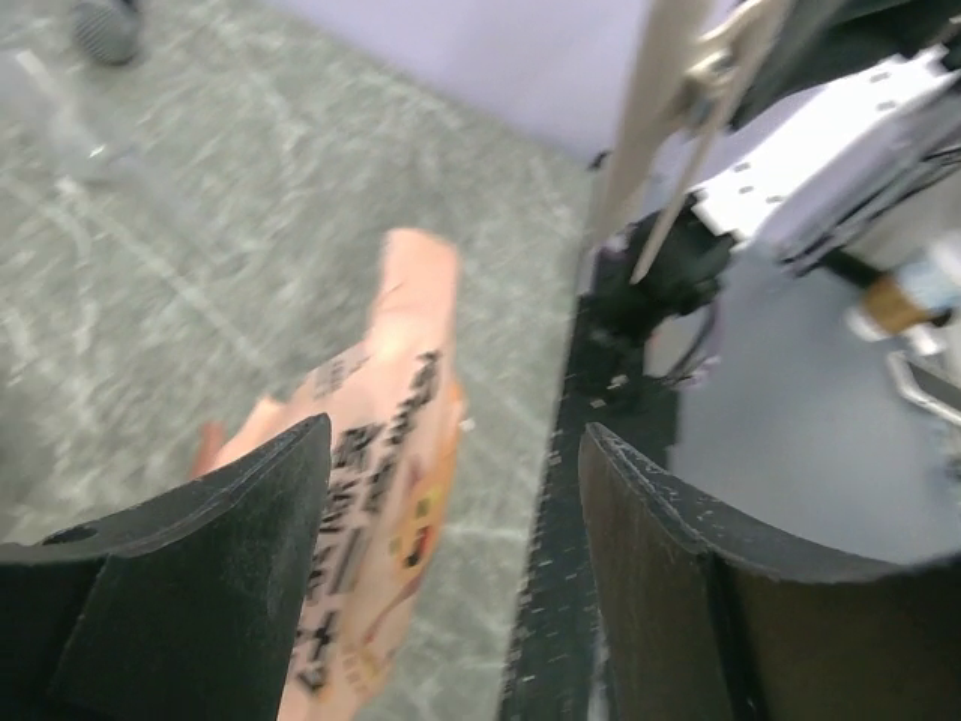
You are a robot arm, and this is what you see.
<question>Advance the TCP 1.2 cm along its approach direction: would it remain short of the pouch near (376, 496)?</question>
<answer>yes</answer>
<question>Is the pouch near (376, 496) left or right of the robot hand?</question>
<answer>left</answer>
